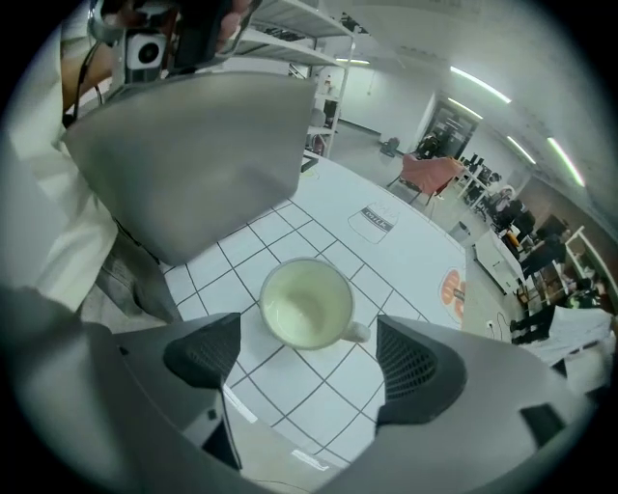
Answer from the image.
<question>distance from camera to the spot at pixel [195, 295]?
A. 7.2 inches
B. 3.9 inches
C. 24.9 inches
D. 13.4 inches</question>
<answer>A</answer>
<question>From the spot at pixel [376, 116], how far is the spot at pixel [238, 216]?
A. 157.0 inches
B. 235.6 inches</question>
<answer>B</answer>
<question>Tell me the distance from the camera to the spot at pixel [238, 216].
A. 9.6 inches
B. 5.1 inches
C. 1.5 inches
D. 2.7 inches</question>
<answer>A</answer>
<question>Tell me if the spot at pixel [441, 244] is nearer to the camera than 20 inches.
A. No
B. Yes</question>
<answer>B</answer>
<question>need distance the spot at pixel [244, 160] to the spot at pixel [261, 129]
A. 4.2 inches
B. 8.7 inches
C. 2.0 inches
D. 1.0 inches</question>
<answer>C</answer>
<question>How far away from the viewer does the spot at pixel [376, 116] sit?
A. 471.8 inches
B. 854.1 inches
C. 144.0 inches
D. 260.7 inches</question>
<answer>C</answer>
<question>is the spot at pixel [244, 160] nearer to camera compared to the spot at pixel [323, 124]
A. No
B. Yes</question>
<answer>B</answer>
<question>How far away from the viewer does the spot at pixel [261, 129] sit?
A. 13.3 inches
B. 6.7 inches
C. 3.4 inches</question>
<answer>B</answer>
